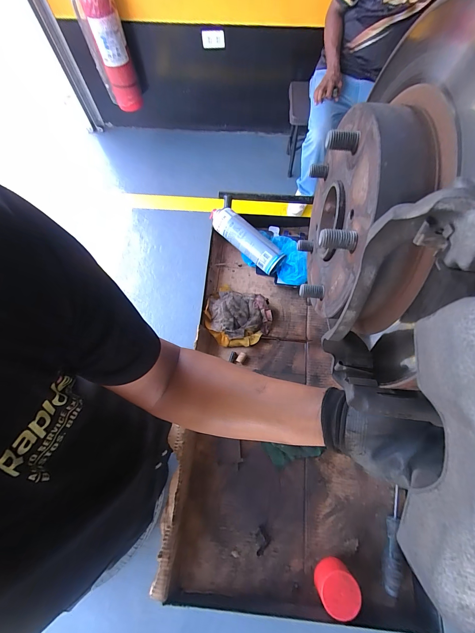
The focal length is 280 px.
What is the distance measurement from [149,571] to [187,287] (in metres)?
1.32

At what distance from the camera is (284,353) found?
645 millimetres

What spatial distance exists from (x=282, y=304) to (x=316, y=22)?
4.871ft

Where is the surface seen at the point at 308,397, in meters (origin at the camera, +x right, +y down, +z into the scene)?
(0.077, 0.089, 0.308)

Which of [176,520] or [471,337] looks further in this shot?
[176,520]

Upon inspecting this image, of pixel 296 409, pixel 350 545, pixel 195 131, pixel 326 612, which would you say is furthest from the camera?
pixel 195 131

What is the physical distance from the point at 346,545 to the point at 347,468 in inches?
5.04

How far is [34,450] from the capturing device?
0.22 metres

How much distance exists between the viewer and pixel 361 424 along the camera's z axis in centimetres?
26.3

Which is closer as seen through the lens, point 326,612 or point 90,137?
point 326,612

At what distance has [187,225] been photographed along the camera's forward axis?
5.875 feet

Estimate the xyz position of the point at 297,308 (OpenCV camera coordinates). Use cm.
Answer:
(14.5, -2.0, 67.9)

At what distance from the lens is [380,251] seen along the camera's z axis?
0.14m

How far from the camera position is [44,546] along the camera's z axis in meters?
0.25

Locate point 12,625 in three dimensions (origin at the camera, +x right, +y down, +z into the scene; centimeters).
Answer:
(-16.7, 22.8, 20.8)

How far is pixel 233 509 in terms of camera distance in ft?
1.77

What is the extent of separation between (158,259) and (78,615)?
1653 millimetres

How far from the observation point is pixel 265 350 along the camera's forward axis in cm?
64.6

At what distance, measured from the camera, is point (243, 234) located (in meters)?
0.68

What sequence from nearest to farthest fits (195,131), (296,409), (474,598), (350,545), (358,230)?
(474,598) → (358,230) → (296,409) → (350,545) → (195,131)

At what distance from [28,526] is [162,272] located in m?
1.52

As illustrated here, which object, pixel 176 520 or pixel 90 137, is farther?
pixel 90 137

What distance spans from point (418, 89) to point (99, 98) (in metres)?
2.50
